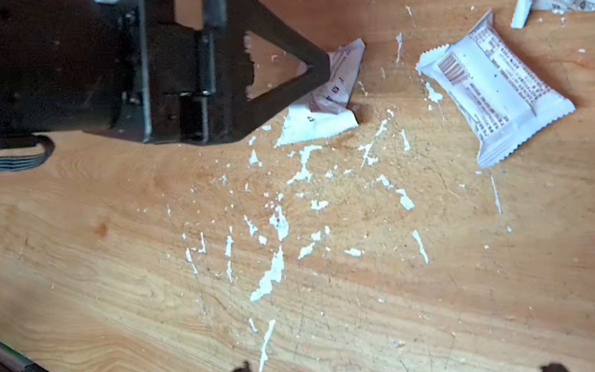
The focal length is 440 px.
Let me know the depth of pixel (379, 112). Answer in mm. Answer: 283 millimetres
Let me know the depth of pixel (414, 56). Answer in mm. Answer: 274 millimetres
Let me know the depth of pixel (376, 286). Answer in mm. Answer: 260 millimetres
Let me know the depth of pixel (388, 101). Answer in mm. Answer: 280 millimetres
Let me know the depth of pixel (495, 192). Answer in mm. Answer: 225 millimetres
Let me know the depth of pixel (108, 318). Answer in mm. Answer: 413 millimetres
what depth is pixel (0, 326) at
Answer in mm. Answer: 517 millimetres
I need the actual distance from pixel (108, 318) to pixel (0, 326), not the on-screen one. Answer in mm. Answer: 168 millimetres
